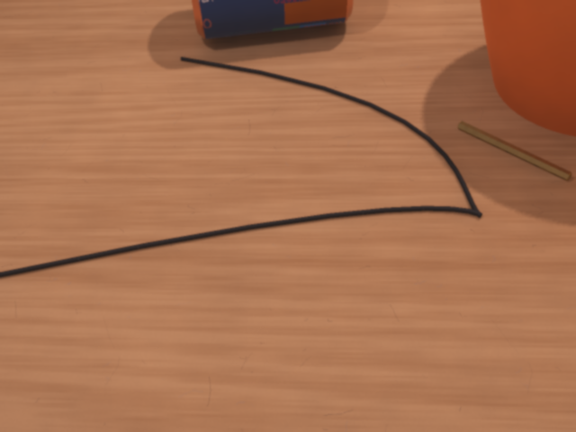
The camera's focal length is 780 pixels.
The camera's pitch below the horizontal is 45°.
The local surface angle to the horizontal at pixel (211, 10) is 89°.
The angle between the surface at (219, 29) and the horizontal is 62°.
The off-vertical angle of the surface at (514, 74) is 14°.
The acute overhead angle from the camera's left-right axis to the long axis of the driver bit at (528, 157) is 44°.
